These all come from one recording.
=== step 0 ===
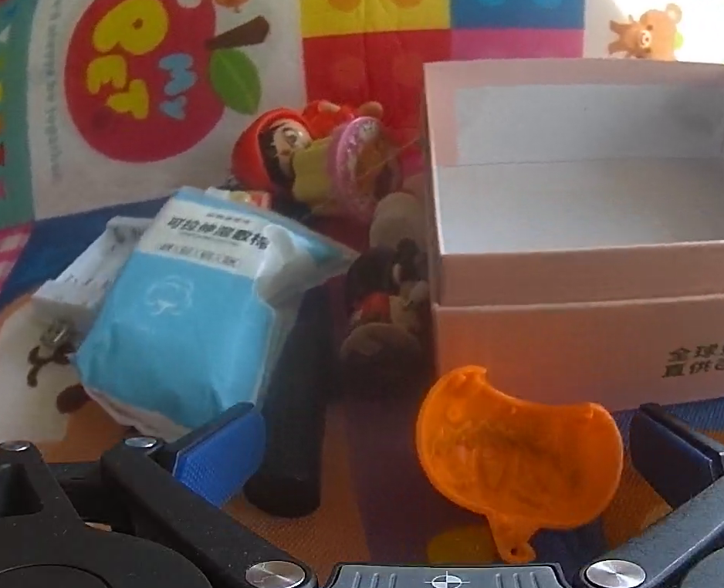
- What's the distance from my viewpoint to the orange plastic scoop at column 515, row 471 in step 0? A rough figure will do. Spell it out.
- one hundred sixty-two millimetres
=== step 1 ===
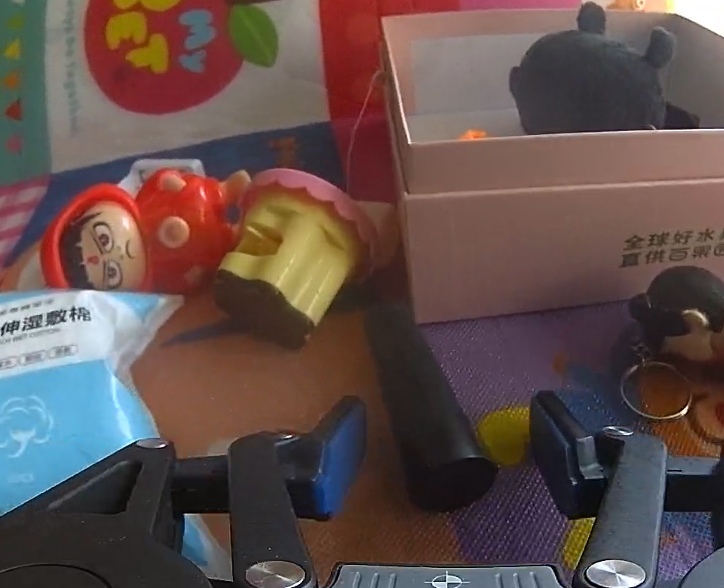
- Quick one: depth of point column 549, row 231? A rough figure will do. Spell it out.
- one hundred seventy-nine millimetres
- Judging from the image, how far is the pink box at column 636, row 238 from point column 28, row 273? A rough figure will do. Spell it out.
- two hundred eighty-three millimetres
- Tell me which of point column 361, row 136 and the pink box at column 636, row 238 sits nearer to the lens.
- the pink box at column 636, row 238
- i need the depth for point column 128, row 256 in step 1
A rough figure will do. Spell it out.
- two hundred nine millimetres
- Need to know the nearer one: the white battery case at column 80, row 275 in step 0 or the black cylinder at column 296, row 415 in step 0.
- the black cylinder
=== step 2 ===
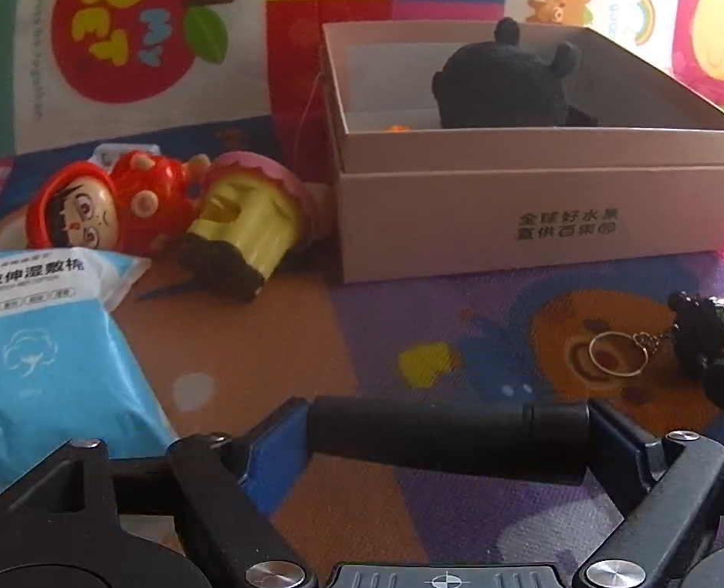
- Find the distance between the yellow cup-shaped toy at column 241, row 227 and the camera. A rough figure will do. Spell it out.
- two hundred nineteen millimetres
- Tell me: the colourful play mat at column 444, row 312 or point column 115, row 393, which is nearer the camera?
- point column 115, row 393
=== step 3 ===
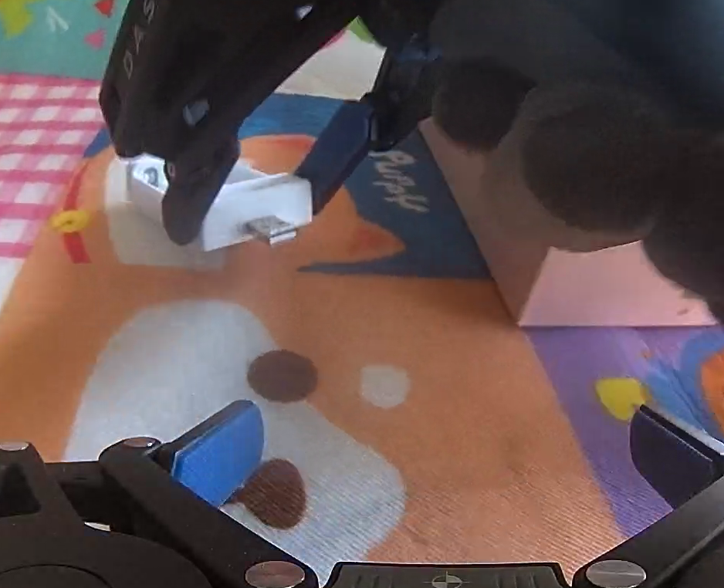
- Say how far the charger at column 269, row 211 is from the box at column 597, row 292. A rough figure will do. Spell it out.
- one hundred twenty-five millimetres
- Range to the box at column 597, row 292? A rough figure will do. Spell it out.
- two hundred seven millimetres
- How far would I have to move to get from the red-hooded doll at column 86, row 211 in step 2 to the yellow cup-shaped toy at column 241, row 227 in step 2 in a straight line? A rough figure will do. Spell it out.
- seventy-six millimetres
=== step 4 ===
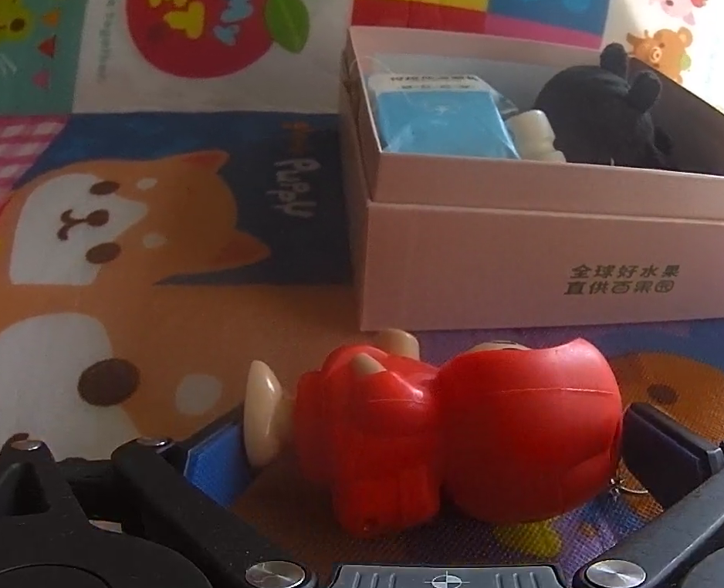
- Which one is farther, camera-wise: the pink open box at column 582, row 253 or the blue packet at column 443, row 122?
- the blue packet
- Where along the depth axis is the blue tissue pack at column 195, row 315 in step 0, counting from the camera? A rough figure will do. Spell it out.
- one hundred ninety-one millimetres
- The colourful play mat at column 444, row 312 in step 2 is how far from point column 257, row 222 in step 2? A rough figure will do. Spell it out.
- eighty-three millimetres
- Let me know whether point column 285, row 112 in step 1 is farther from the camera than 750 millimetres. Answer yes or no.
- no
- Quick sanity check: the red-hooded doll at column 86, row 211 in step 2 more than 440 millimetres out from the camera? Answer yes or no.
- no
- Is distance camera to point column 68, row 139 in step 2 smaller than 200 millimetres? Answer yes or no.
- no
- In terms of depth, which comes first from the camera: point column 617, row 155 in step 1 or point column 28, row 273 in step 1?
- point column 617, row 155 in step 1
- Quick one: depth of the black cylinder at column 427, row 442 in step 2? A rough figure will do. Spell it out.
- one hundred thirty-two millimetres
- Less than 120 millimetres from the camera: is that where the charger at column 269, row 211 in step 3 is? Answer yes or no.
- no
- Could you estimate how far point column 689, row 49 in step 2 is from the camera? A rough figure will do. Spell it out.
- four hundred eighty-nine millimetres
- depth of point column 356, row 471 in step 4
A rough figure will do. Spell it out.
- one hundred fifteen millimetres
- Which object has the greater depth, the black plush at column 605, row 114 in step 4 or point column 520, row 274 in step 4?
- the black plush at column 605, row 114 in step 4
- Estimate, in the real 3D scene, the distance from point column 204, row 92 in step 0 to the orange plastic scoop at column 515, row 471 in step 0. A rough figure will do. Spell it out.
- three hundred two millimetres
